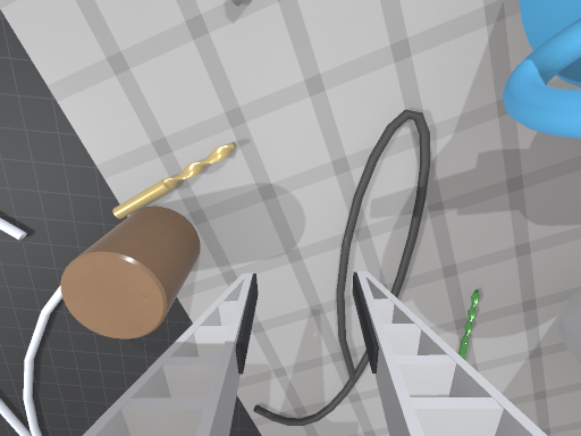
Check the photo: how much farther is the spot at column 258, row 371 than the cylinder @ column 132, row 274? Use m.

Approx. 0.075 m.

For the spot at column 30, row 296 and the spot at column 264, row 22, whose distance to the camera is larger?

The spot at column 30, row 296.

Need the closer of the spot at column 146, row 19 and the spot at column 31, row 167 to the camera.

The spot at column 146, row 19.

